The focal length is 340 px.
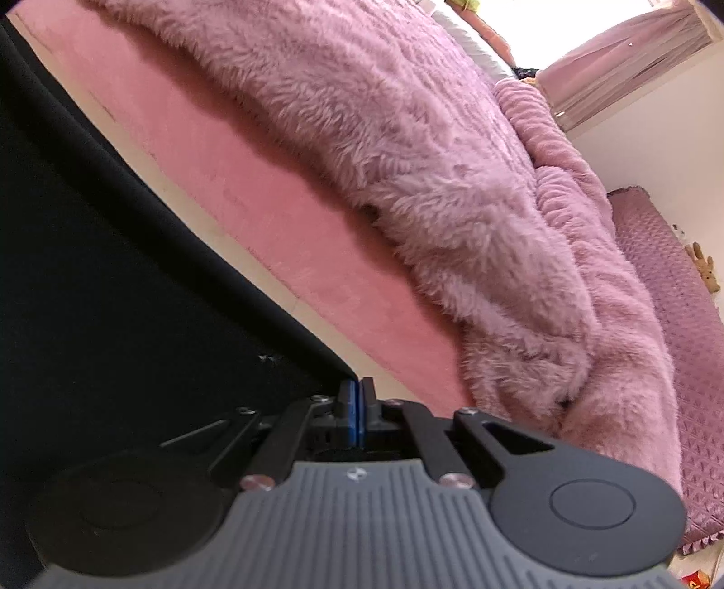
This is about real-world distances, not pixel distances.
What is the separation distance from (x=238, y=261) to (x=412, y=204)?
0.121 meters

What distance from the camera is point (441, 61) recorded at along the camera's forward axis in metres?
0.656

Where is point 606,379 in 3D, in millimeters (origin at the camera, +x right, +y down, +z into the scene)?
(199, 61, 215)

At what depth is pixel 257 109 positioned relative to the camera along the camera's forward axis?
0.200 meters

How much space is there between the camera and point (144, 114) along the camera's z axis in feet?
0.557

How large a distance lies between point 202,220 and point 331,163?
99mm

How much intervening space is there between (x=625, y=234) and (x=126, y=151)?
1899 mm

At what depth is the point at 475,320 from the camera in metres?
0.258

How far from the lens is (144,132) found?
0.553 feet

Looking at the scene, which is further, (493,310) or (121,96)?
(493,310)

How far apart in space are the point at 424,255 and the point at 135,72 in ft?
0.887

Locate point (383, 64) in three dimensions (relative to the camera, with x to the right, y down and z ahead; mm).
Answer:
(19, -192, 220)

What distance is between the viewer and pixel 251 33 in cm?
17.2

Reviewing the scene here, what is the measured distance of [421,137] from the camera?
222 mm

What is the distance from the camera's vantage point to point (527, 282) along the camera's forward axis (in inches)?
9.36

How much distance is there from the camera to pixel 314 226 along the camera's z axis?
23.1 centimetres

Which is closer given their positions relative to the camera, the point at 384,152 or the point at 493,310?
the point at 384,152

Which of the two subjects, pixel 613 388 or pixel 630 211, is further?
pixel 630 211

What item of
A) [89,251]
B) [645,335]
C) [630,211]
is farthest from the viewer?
[630,211]

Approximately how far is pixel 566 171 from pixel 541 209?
38.8 centimetres

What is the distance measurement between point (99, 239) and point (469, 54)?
186.7 centimetres

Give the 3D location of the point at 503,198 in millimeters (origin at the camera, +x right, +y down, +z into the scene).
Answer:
(111, -82, 236)

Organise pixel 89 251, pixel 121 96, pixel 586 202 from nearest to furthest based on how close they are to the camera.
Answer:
pixel 89 251 → pixel 121 96 → pixel 586 202
